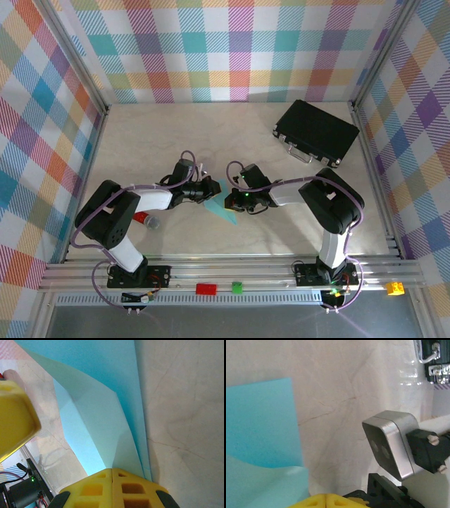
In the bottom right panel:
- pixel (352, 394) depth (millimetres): 185
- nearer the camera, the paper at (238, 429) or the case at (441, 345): paper
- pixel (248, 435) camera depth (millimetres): 96
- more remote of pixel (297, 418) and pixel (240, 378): pixel (297, 418)
